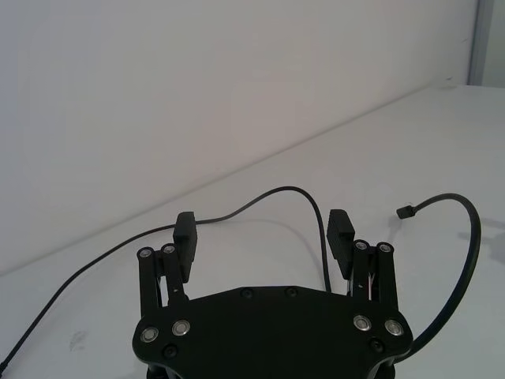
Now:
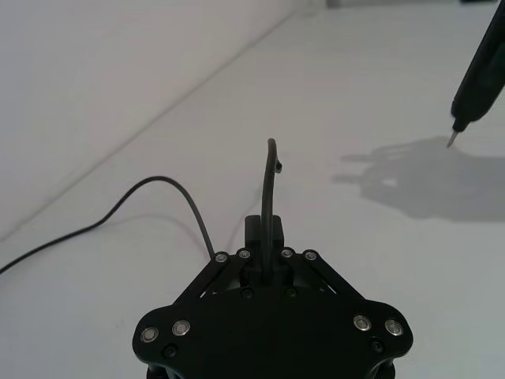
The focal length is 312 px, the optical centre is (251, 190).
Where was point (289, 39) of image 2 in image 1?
[424, 103]
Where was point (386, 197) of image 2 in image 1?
out of view
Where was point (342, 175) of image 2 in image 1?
[470, 235]
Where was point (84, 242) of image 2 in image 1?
[213, 232]
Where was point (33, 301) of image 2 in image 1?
hidden
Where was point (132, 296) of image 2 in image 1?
[249, 285]
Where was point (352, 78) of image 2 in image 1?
[492, 149]
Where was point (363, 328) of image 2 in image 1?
on the gripper
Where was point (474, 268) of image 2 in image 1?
out of view
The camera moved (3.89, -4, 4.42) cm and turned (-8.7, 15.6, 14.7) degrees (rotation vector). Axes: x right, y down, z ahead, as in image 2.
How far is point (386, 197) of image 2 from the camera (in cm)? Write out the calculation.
In image 1: out of view, so can't triangulate
Estimated depth: about 30.8 cm
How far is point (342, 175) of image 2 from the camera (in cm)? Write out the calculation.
In image 1: (470, 235)
Lens distortion: small
With the camera's turn undone = (470, 235) rotated by (8.7, -15.6, -14.7) degrees = (360, 145)
Parallax in y = 145 - 175 = -30 px
Pixels from centre = 145 - 190 = -45 px
Depth = (focal length * move down - pixels from centre * move ahead) / parallax = (312 * (-4) - (-45) * 4.42) / (-30) = (-1248 - (-198.9)) / (-30) = -1049.1 / (-30) = 35.0 cm
